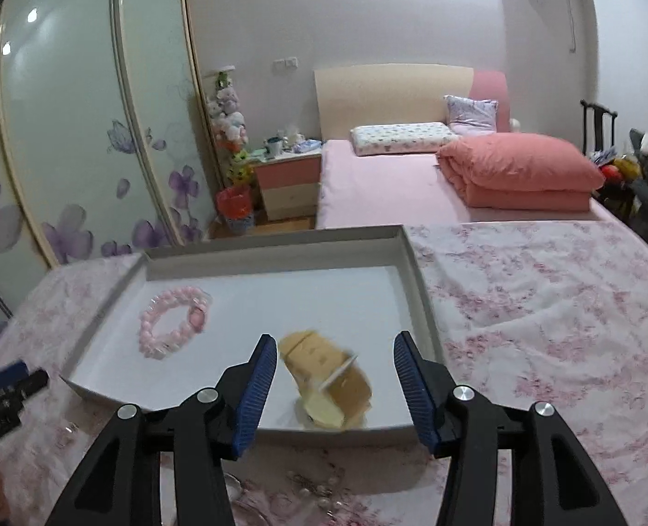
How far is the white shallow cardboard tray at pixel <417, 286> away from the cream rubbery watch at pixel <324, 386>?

roughly 13.7 cm

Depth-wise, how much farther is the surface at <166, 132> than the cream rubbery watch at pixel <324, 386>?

roughly 131.7 cm

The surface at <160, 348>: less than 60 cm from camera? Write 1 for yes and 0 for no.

1

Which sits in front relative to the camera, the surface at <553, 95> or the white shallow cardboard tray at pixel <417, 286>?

the white shallow cardboard tray at pixel <417, 286>

